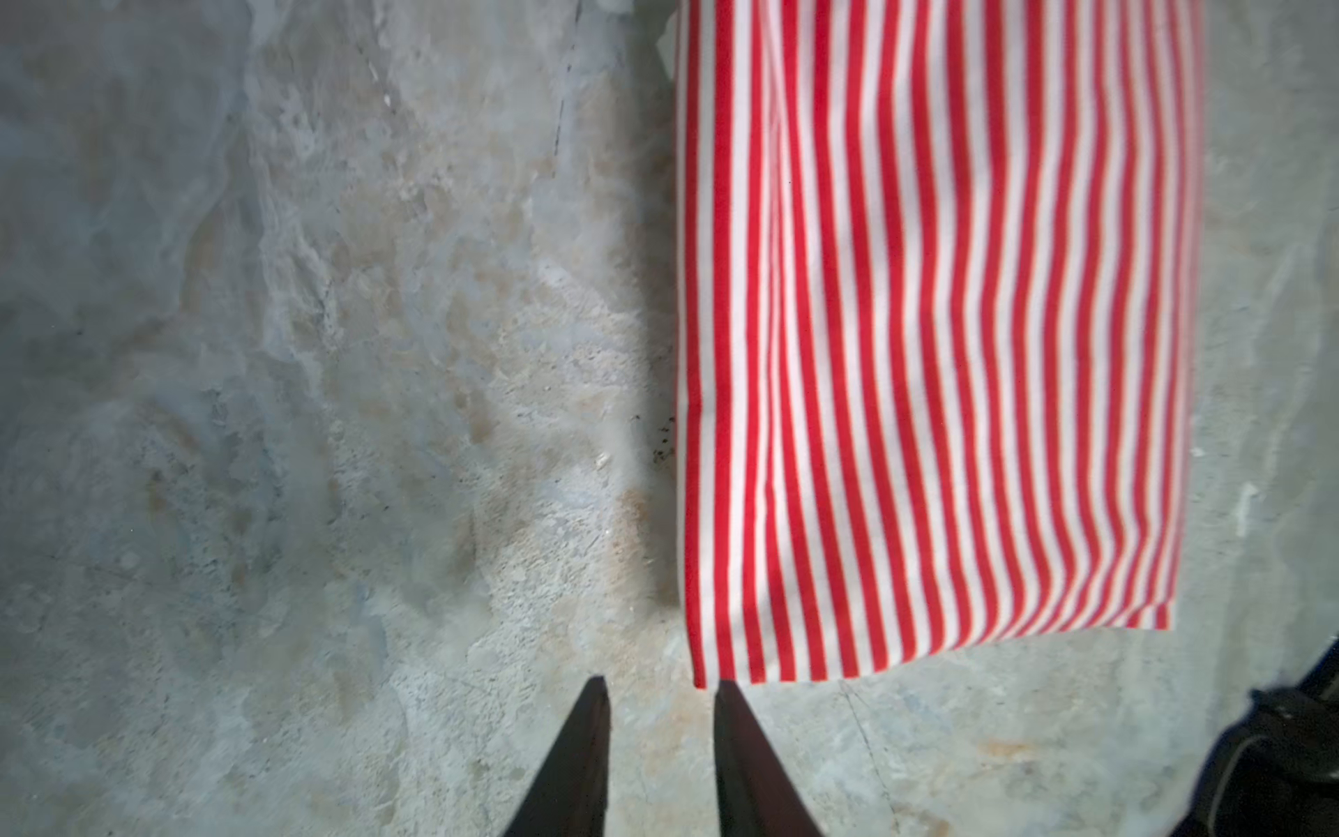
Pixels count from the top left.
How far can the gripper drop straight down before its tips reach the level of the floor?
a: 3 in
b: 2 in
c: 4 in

a

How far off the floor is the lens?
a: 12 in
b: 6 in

b

